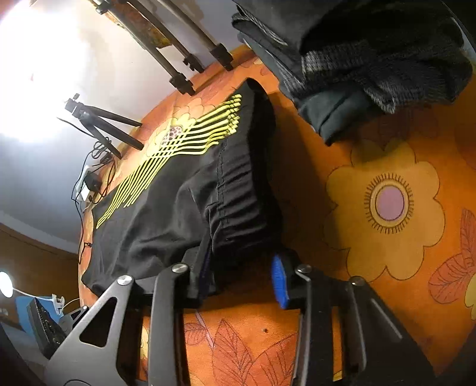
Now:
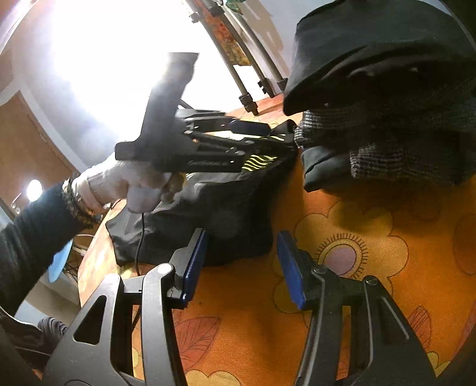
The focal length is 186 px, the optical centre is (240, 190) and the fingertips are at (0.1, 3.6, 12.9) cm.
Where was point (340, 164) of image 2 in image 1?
[356, 105]
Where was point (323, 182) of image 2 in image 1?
[346, 128]
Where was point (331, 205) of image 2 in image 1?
[349, 152]
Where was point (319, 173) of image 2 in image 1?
[341, 119]
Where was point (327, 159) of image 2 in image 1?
[342, 102]
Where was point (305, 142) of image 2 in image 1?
[304, 91]
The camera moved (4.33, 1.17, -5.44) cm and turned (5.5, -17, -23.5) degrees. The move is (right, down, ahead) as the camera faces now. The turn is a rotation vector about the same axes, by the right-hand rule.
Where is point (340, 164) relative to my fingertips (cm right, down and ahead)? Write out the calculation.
In image 1: (356, 105)
Lens distortion: too large to triangulate
Estimated depth: about 12.2 cm
Right of the camera: about 7.4 cm
Down from the camera: about -1.9 cm
From the fingertips = (right, down, depth) - fingertips = (7.4, -1.9, 12.2) - (0.1, 3.6, 12.9) = (7.3, -5.5, -0.7) cm
Between the fingers? no
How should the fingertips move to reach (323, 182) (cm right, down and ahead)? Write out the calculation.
In image 1: (346, 128)
Lens distortion: too large to triangulate
Estimated depth: about 13.8 cm
Right of the camera: about 6.7 cm
Down from the camera: about -0.6 cm
From the fingertips = (right, down, depth) - fingertips = (6.7, -0.6, 13.8) - (0.1, 3.6, 12.9) = (6.6, -4.2, 0.9) cm
Between the fingers? no
